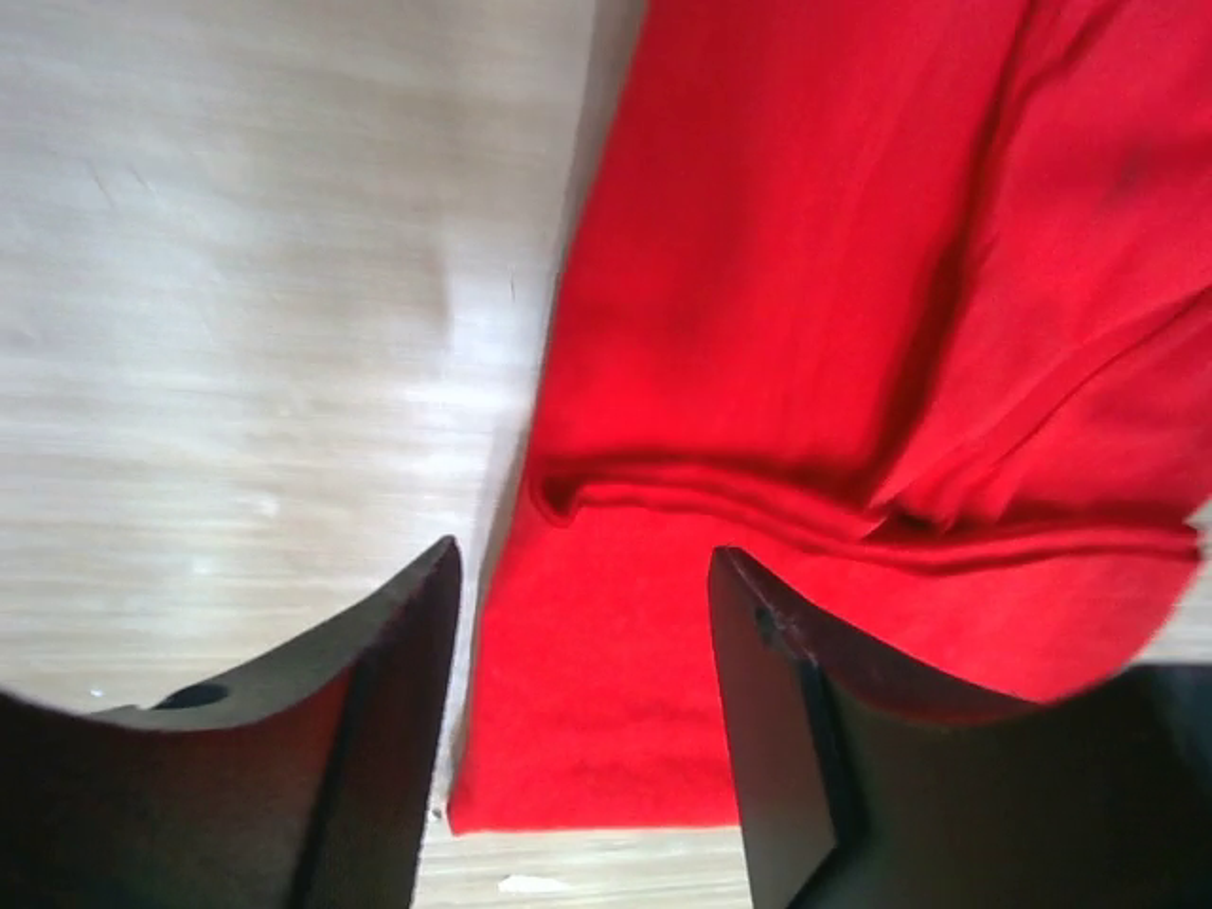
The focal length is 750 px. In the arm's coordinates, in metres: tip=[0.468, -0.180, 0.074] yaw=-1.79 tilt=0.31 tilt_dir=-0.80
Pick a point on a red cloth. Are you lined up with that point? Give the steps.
Red cloth: pixel (881, 341)
Spot straight below the gripper: (557, 415)
Offset right in the image ≈ 0.082 m
Offset up in the image ≈ 0.016 m
Image right, in the arm's axes = (cos(yaw), sin(yaw)) = (cos(-1.79), sin(-1.79)) = (-0.217, -0.976)
Image up, in the arm's axes = (-sin(yaw), cos(yaw)) = (0.976, -0.217)
Move = offset right × image right + offset up × image up = 0.082 × (-0.217, -0.976) + 0.016 × (0.976, -0.217) = (-0.002, -0.084) m
New position = tip + move = (0.468, -0.180) + (-0.002, -0.084) = (0.466, -0.264) m
Length of the move = √((-0.002)² + (-0.084)²) = 0.084 m
Lined up (within 0.02 m)? 0.084 ≥ 0.02, so no
